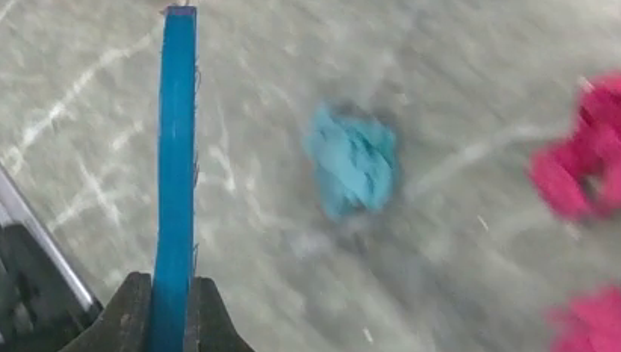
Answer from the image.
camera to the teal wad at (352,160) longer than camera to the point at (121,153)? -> No.
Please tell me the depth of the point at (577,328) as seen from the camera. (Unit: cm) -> 22.2 centimeters.
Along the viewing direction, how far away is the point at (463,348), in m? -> 0.262 meters.
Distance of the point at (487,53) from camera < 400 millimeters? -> Yes.
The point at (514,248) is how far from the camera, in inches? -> 9.9 inches.
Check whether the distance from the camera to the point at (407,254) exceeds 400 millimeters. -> No.
